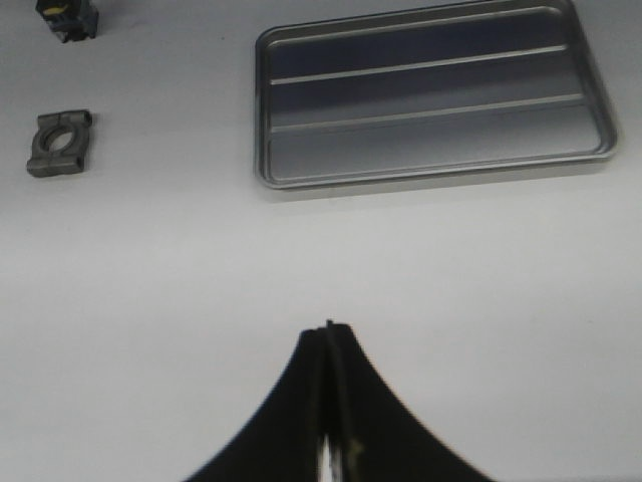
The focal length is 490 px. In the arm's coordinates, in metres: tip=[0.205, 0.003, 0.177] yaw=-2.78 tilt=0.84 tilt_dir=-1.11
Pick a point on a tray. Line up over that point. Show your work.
Tray: pixel (464, 87)
Going straight down, the gripper lands at: (366, 434)
Gap right in the image ≈ 0.083 m
Gap up in the image ≈ 0.225 m
Image right, in the arm's axes = (cos(yaw), sin(yaw)) = (cos(-2.78), sin(-2.78)) = (-0.935, -0.354)
Image up, in the arm's axes = (-sin(yaw), cos(yaw)) = (0.354, -0.935)
Move = gap right × image right + gap up × image up = 0.083 × (-0.935, -0.354) + 0.225 × (0.354, -0.935) = (0.002, -0.240) m
Goal = tip + move = (0.205, 0.003) + (0.002, -0.240) = (0.207, -0.237) m
Length of the move = √(0.002² + (-0.240)²) = 0.240 m
Lined up before the move (within 0.02 m)? 0.240 ≥ 0.02, so no
